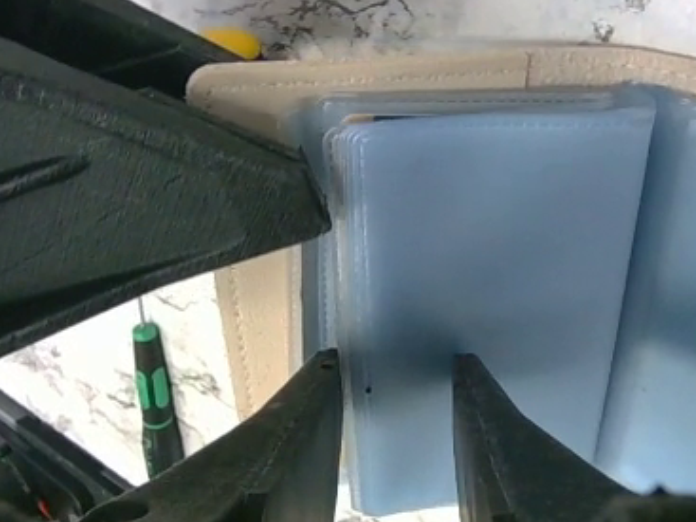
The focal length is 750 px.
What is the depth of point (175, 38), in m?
0.125
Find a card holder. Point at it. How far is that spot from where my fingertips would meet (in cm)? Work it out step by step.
Where the fingertips would meet: at (397, 369), depth ≈ 14.9 cm
Card holder: at (486, 223), depth ≈ 13.1 cm
Ahead = object depth − fingertip depth = 13.1 − 14.9 = -1.8 cm
Right of the fingertips ≈ 1.6 cm
Down from the fingertips ≈ -2.8 cm
Straight-line distance = √(ahead² + right² + down²) = √((-1.8)² + 1.6² + (-2.8)²) = 3.7 cm
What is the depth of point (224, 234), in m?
0.119
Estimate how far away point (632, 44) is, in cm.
13.6
